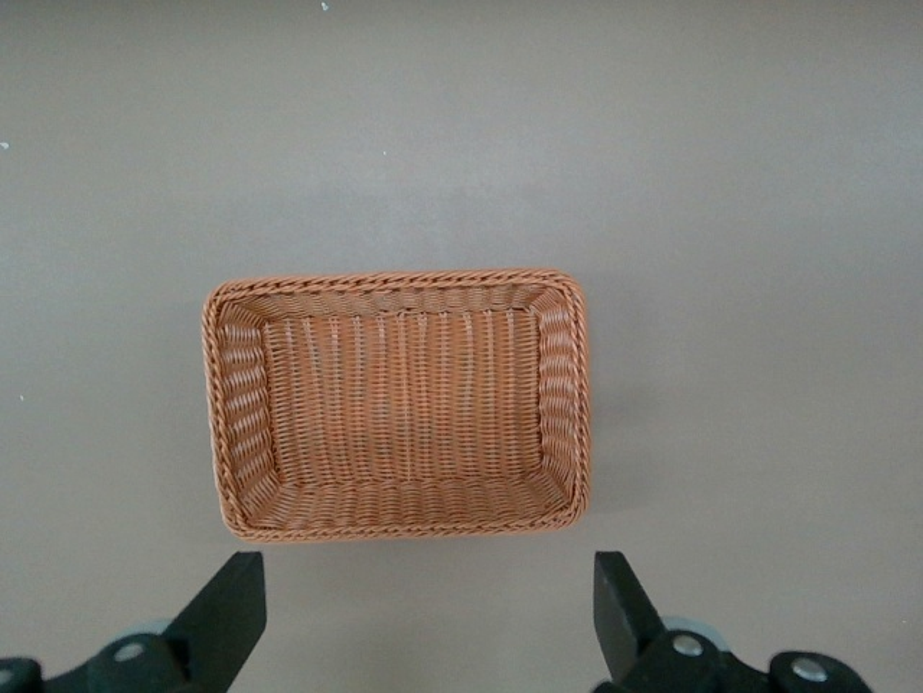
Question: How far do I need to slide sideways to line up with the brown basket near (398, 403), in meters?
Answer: 0.058 left

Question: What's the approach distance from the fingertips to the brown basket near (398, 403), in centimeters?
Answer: 40.0

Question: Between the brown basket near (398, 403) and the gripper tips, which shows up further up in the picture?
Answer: the brown basket near (398, 403)

